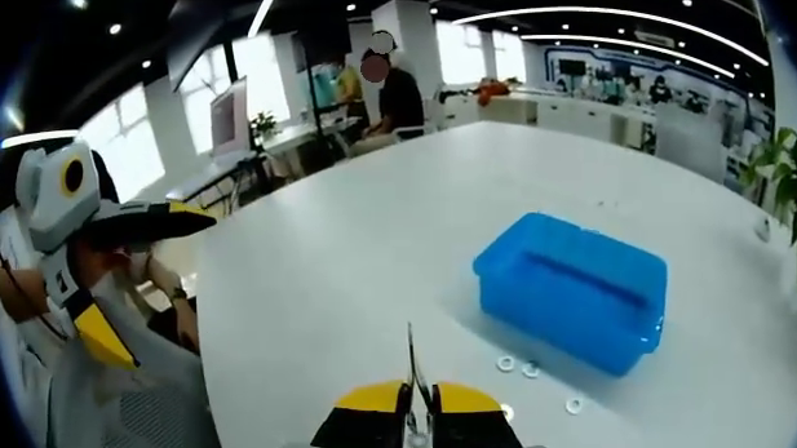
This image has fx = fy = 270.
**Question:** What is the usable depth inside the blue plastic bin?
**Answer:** Approx. 0.048 m

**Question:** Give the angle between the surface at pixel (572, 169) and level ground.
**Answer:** Approx. 0 degrees

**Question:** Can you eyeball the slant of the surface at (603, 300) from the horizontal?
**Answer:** Approx. 3 degrees

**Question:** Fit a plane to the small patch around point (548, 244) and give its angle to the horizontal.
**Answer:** Approx. 77 degrees

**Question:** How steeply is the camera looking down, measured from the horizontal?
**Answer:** Approx. 28 degrees

